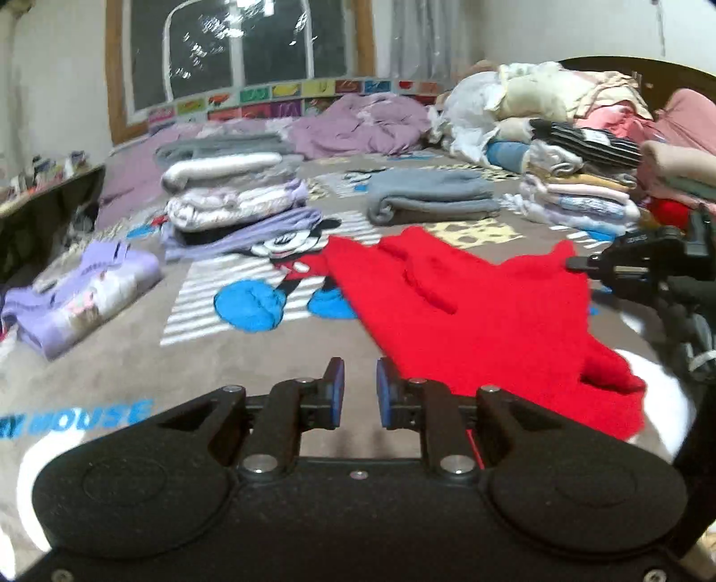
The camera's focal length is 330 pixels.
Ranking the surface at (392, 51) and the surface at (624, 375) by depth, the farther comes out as the surface at (392, 51).
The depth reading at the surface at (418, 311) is 1.0 ft.
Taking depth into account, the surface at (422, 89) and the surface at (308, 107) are 2.2 ft apart.
